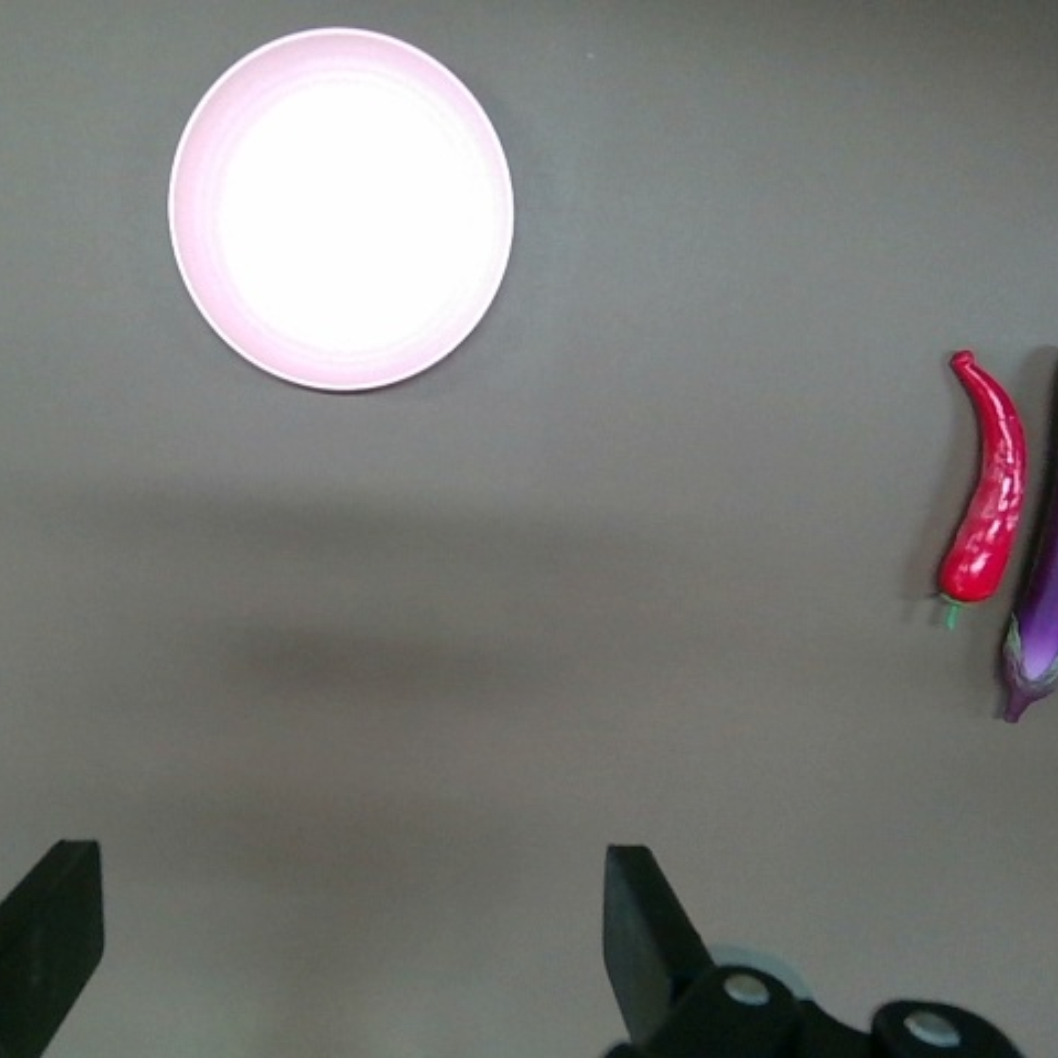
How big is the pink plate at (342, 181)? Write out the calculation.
Real span ≈ 19.7 cm
Edges: (215, 84), (466, 335)
Apparent span = sqrt((466 - 215)^2 + (335 - 84)^2) = 355 px
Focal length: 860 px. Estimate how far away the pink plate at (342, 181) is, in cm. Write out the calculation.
Distance = focal length * real span / apparent span = 860 * 19.7 / 355 = 47.7 cm
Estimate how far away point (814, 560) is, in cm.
56.4
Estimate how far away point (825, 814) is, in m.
0.601
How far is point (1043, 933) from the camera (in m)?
0.624
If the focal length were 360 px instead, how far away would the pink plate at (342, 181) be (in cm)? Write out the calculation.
Distance = focal length * real span / apparent span = 360 * 19.7 / 355 = 20.0 cm
